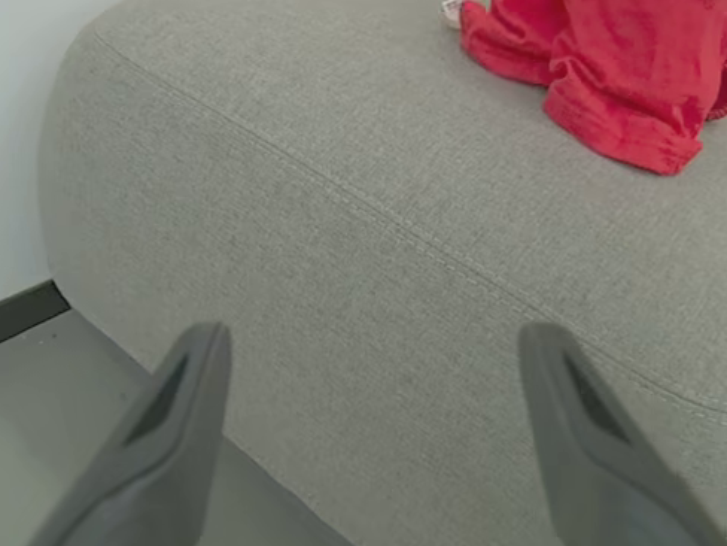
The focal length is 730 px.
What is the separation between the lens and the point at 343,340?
385 mm

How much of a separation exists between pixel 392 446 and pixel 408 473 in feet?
0.052

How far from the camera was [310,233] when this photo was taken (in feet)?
1.272

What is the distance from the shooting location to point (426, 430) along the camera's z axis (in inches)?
14.49

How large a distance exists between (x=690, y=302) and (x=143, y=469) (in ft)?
0.998

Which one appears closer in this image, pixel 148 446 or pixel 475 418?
pixel 148 446

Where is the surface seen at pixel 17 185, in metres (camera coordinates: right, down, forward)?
(-0.274, -0.069, 0.585)

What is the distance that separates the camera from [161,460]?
0.277ft

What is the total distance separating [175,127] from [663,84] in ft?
0.899

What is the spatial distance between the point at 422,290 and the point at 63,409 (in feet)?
1.292

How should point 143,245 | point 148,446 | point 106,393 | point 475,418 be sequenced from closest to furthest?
point 148,446 → point 475,418 → point 143,245 → point 106,393

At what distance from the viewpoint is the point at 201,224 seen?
0.427 meters

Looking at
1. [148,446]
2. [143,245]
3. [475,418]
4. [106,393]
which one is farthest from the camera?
[106,393]

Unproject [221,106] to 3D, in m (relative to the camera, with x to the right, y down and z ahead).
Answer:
(-0.081, -0.096, 0.420)

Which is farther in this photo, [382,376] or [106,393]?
[106,393]

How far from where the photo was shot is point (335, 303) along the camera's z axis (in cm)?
38.4

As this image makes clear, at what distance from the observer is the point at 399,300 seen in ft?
1.198

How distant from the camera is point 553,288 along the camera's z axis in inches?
13.38

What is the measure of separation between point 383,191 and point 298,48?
0.124m

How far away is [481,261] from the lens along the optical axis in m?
0.352

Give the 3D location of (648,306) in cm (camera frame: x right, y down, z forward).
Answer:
(13.1, 1.5, 33.0)

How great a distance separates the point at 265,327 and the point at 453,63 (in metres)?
0.195

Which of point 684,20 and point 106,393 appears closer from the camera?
point 684,20
